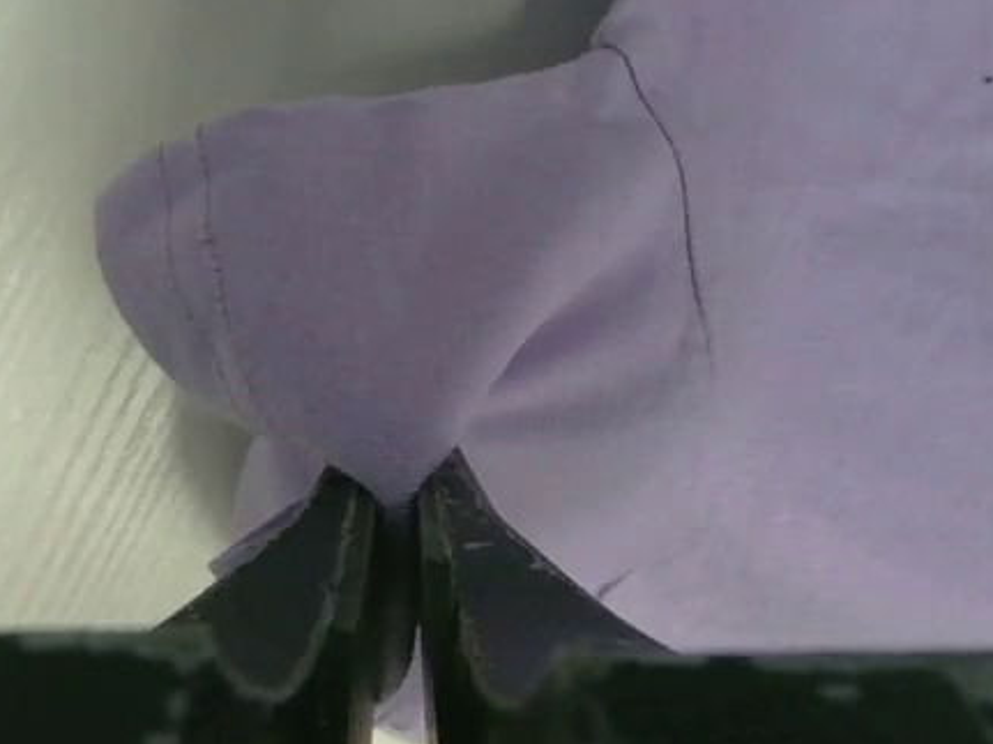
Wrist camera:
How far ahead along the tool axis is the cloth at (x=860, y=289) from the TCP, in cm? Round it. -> Around 8 cm to go.
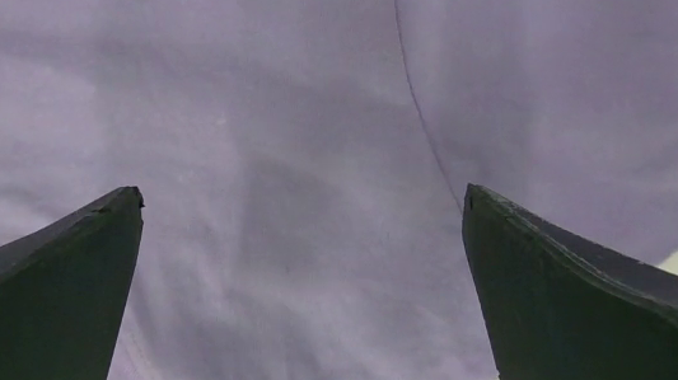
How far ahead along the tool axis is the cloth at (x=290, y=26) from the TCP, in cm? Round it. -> Around 8 cm to go.
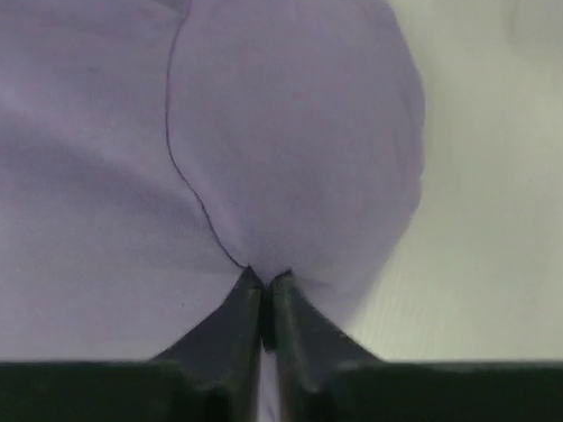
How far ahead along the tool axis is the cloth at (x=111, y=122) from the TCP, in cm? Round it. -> Around 9 cm to go.
